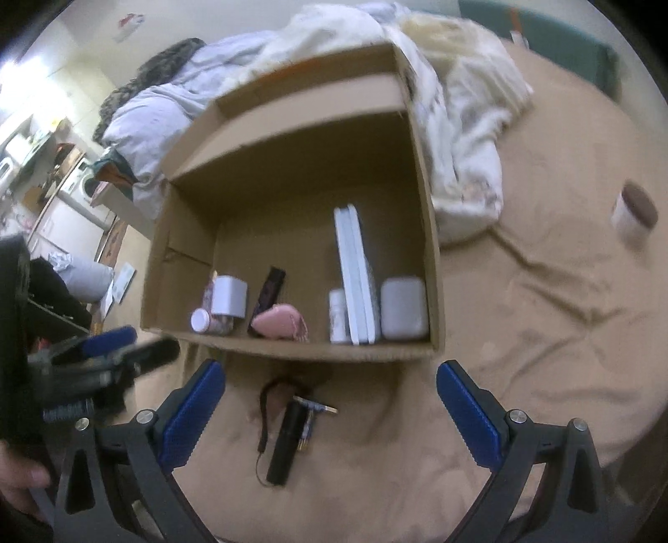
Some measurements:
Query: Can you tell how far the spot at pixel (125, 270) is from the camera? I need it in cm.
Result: Close to 134 cm.
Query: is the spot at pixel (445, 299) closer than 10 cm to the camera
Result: No.
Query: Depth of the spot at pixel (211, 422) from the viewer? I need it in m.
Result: I'd say 0.24 m.
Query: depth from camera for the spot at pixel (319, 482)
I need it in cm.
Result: It's about 19 cm away.
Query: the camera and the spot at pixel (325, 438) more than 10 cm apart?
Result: Yes.
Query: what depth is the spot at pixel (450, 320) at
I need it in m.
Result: Approximately 0.21 m.
